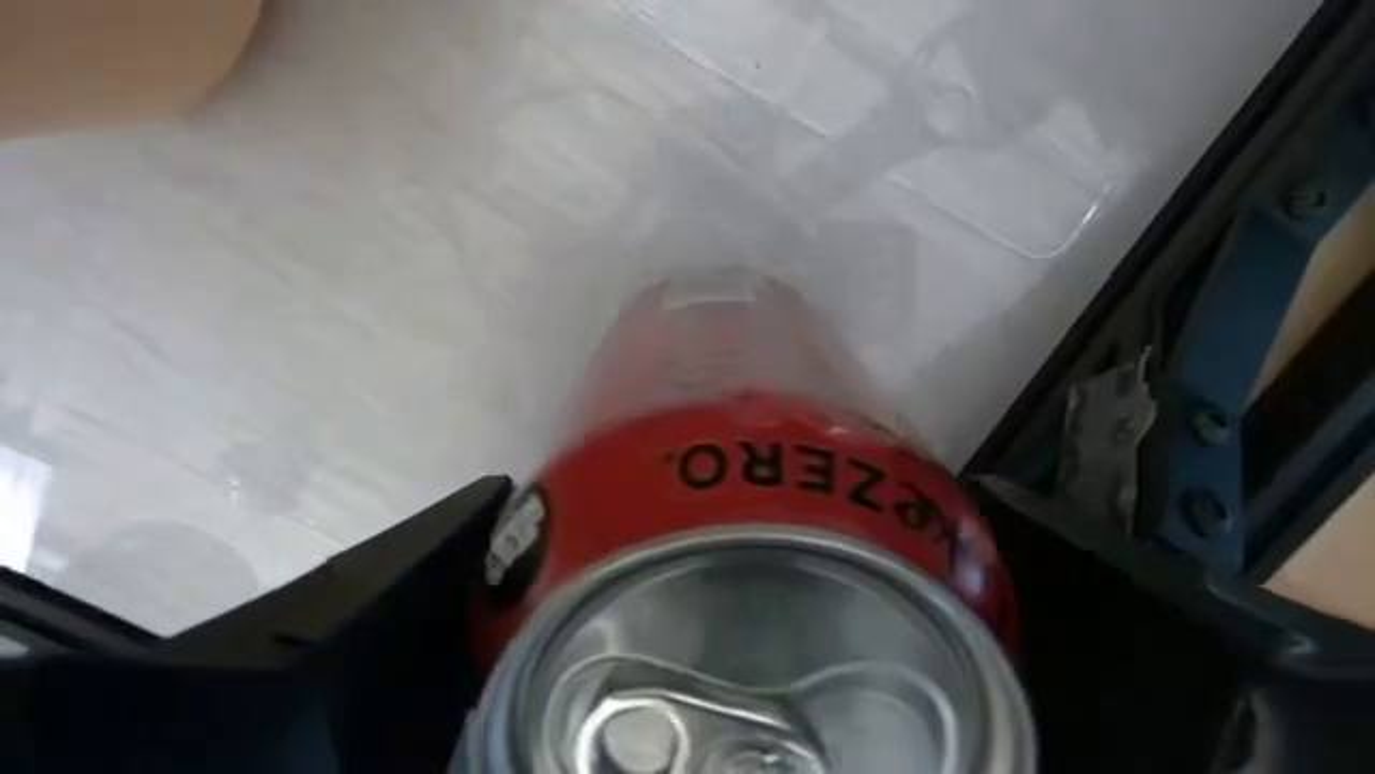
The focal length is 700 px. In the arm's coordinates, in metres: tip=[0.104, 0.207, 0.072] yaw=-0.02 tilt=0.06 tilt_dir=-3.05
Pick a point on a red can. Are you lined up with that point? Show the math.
Red can: at (742, 581)
Spot straight below the gripper: (754, 509)
Gap right in the picture ≈ -0.003 m
Gap up in the picture ≈ 0.016 m, after correcting for the viewing angle (in raw pixels, the point is below the landing spot)
Picture right, in the arm's axes = (cos(yaw), sin(yaw)) = (cos(-0.02), sin(-0.02)) = (1.000, -0.020)
Picture up, in the arm's axes = (-sin(yaw), cos(yaw)) = (0.020, 1.000)
Move = gap right × picture right + gap up × picture up = -0.003 × (1.000, -0.020) + 0.016 × (0.020, 1.000) = (-0.003, 0.016) m
Goal = tip + move = (0.104, 0.207) + (-0.003, 0.016) = (0.101, 0.223) m
Distance to move = √((-0.003)² + 0.016²) = 0.016 m
Lined up (within 0.02 m)? 0.016 < 0.02, so yes
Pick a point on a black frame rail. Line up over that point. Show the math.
Black frame rail: at (1176, 244)
Spot straight below the gripper: (754, 509)
Gap right in the picture ≈ 0.097 m
Gap up in the picture ≈ 0.031 m
Picture right, in the arm's axes = (cos(yaw), sin(yaw)) = (cos(-0.02), sin(-0.02)) = (1.000, -0.020)
Picture up, in the arm's axes = (-sin(yaw), cos(yaw)) = (0.020, 1.000)
Move = gap right × picture right + gap up × picture up = 0.097 × (1.000, -0.020) + 0.031 × (0.020, 1.000) = (0.098, 0.029) m
Goal = tip + move = (0.104, 0.207) + (0.098, 0.029) = (0.202, 0.236) m
Distance to move = √(0.098² + 0.029²) = 0.102 m
Lined up already (within 0.02 m)? 0.102 ≥ 0.02, so no
